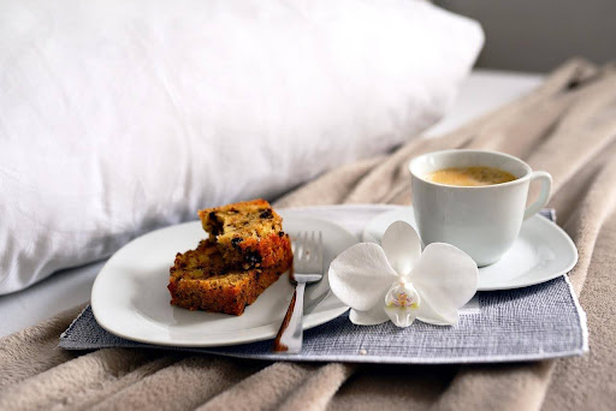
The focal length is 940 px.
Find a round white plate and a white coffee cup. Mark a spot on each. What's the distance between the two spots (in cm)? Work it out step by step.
Round white plate: pixel (173, 326), depth ≈ 67.8 cm
White coffee cup: pixel (474, 204), depth ≈ 71.7 cm
Offset across the image ≈ 24.2 cm
Depth offset = 71.7 - 67.8 = 3.9 cm
Total distance = √(offset across the image² + depth offset²) = √(24.2² + 3.9²) = 24.5 cm
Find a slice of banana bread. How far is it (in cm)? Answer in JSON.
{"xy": [219, 280], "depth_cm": 69.2}
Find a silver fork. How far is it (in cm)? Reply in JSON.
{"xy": [300, 279], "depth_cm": 72.4}
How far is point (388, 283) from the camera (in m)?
0.682
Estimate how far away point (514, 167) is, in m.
0.760
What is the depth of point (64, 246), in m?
0.770
